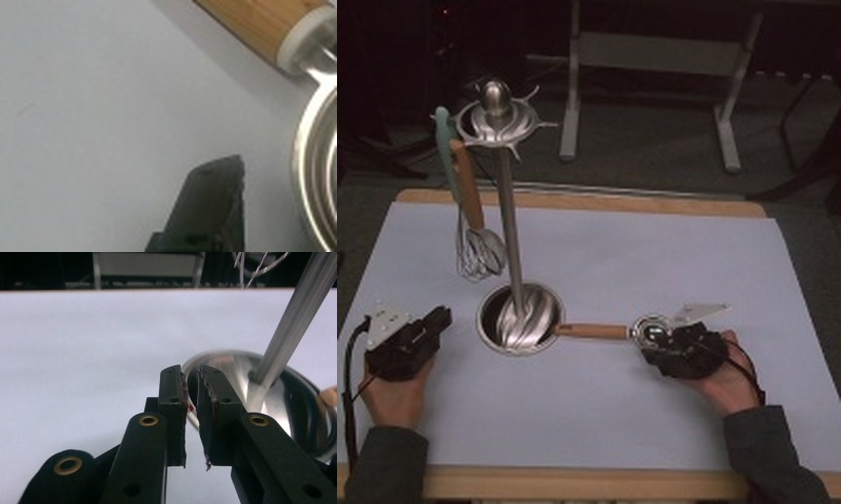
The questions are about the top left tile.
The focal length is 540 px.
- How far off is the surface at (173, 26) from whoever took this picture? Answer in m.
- ~0.160m.
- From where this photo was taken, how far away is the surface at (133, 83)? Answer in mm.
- ~153mm.
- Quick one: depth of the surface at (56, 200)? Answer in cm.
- ~14.1cm.
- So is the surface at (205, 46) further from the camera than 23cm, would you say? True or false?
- False.
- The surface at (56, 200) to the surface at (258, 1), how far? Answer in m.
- ~0.070m.
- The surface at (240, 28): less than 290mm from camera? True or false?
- True.
